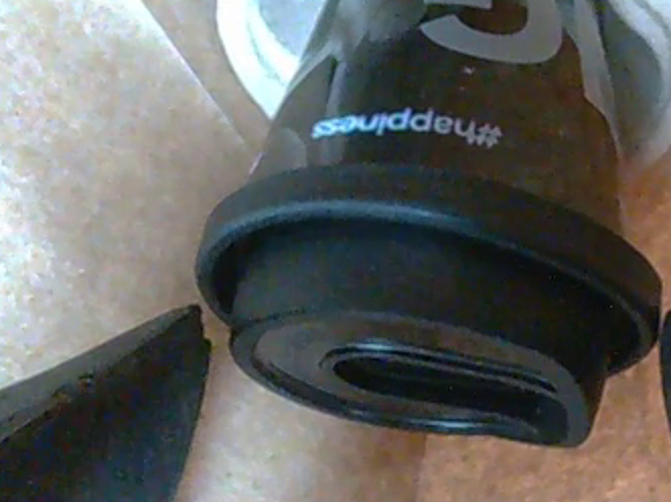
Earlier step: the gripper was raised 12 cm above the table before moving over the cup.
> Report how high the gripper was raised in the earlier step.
The gripper was raised 12 cm above the table.
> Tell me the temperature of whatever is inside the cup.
Can't tell from the photo
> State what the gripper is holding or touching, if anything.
Nothing clearly; the cup is between its fingers
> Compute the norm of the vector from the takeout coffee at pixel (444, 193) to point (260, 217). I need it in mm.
29 millimetres.
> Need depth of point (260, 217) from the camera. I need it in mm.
125 millimetres.
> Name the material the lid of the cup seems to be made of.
Black plastic or rubber
